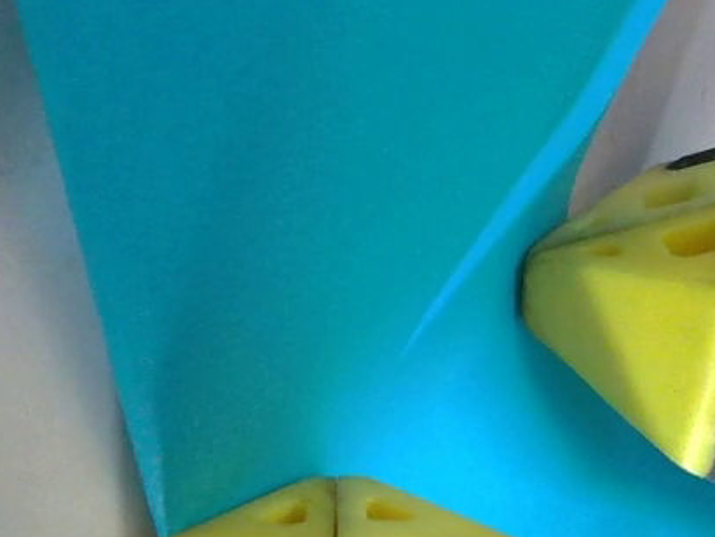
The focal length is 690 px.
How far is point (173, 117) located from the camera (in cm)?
6.4

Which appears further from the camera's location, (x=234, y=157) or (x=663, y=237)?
(x=663, y=237)

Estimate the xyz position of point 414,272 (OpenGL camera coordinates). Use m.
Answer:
(0.008, -0.001, -0.097)

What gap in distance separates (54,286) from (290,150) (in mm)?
28

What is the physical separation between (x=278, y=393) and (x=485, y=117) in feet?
0.159

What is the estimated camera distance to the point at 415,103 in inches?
3.43

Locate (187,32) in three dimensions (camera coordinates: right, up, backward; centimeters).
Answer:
(-1.6, 2.2, -6.2)

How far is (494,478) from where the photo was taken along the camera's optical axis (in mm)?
125

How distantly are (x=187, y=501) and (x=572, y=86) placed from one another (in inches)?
3.38

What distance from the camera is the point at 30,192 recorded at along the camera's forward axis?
0.062 meters

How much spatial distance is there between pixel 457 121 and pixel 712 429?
0.202 ft

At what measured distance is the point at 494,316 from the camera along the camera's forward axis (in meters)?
0.119

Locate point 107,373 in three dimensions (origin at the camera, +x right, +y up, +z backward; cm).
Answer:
(-2.6, -1.1, -7.0)

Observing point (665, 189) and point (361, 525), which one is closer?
point (361, 525)

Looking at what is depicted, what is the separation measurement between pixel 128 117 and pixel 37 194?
0.037 feet

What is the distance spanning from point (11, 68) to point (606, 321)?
0.093 m

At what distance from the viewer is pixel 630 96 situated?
0.153 metres

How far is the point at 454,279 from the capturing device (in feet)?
0.347

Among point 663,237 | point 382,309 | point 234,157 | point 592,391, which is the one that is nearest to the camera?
point 234,157

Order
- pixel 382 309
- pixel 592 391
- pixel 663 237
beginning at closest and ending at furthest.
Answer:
1. pixel 382 309
2. pixel 663 237
3. pixel 592 391

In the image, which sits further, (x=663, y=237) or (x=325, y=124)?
(x=663, y=237)

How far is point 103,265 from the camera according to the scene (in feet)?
0.213

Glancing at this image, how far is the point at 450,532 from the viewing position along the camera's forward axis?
7.5cm
